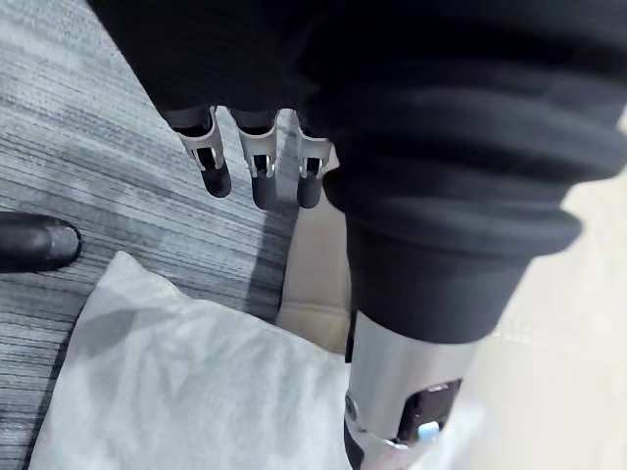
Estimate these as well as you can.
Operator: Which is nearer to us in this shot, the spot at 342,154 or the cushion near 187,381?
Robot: spot at 342,154
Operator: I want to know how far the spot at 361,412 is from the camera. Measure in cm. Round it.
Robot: 8
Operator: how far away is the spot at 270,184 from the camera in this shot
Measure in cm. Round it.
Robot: 18
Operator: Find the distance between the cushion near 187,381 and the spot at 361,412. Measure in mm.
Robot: 231
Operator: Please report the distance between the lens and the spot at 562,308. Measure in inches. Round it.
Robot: 7
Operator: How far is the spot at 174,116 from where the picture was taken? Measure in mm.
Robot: 103
